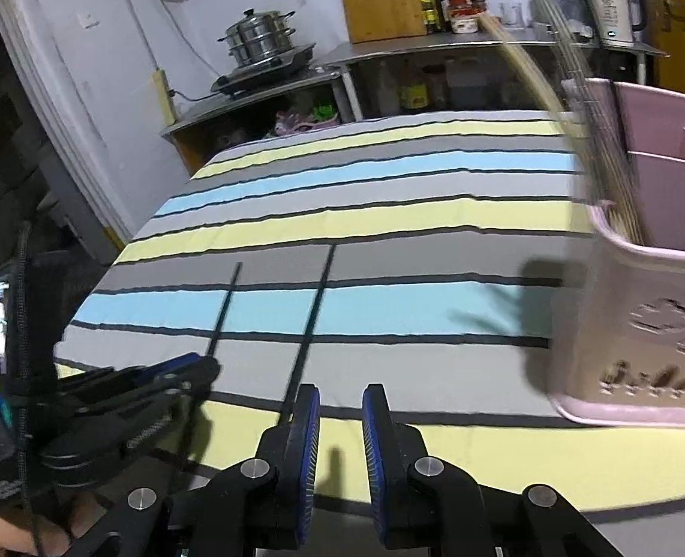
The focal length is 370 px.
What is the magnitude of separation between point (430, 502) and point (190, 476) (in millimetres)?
182

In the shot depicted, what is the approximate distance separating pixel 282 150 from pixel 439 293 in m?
0.40

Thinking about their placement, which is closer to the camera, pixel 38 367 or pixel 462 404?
pixel 38 367

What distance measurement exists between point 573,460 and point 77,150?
1.46m

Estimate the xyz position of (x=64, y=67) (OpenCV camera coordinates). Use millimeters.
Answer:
(-919, -732, 818)

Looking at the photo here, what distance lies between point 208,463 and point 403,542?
0.564 feet

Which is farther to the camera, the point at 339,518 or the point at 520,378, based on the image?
the point at 520,378

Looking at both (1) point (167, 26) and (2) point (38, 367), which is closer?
(2) point (38, 367)

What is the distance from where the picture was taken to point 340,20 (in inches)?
51.22

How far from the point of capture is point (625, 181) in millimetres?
105

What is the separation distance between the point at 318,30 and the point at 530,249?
154.3 cm

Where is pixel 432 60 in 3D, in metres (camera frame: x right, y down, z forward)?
(0.355, -0.866, 1.247)

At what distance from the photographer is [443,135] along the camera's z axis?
0.43 meters

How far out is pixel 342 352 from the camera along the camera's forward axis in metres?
0.23

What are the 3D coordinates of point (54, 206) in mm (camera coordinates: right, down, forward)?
(-1980, -537, 1945)

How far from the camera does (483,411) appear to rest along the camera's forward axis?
0.17 m

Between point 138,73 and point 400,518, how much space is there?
1.56m

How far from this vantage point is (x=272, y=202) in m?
0.41

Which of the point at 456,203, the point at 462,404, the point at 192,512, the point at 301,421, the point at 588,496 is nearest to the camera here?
the point at 192,512

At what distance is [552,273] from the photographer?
0.23 m

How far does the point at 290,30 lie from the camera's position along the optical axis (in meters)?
1.17

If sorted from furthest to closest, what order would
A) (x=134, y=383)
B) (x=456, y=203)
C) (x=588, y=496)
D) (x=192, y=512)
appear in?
(x=456, y=203), (x=134, y=383), (x=588, y=496), (x=192, y=512)

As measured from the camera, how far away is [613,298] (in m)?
0.11
